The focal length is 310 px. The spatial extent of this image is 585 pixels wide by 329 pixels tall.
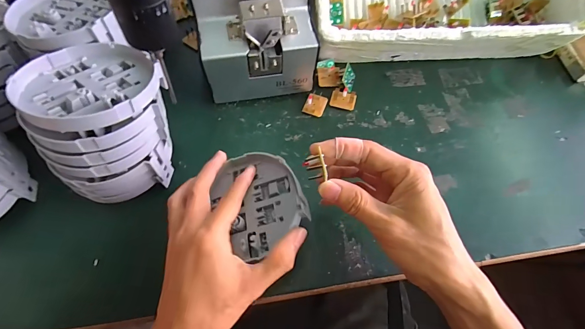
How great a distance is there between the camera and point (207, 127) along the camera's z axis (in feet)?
1.20

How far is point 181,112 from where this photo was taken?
363 mm

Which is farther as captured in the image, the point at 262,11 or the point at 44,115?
the point at 262,11

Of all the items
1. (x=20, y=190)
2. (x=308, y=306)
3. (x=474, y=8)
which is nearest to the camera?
(x=20, y=190)

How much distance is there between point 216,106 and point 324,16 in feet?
0.54

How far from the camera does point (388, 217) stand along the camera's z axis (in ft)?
0.75

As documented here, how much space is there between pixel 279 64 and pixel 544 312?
0.69 meters

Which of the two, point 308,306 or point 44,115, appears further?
point 308,306

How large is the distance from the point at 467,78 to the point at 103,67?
426 mm

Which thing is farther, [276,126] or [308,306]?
[308,306]

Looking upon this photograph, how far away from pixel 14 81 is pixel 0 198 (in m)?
0.12

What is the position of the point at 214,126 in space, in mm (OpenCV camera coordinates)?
(-92, -45, 368)

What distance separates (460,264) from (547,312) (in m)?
0.57

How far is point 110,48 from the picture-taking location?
0.940ft

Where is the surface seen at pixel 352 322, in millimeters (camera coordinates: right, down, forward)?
(94, 250, 491)

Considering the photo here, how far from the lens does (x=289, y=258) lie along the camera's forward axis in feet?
0.82

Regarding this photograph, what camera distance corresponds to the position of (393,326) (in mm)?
483

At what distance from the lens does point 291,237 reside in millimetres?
253

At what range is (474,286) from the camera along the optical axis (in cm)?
22.3

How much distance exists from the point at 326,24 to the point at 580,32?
0.30 metres

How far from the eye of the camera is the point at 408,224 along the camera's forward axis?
0.740 feet

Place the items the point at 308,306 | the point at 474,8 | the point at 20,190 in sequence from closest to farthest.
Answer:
the point at 20,190 < the point at 474,8 < the point at 308,306

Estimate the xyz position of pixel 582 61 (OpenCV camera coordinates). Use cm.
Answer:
(37.9, -13.4, 40.8)
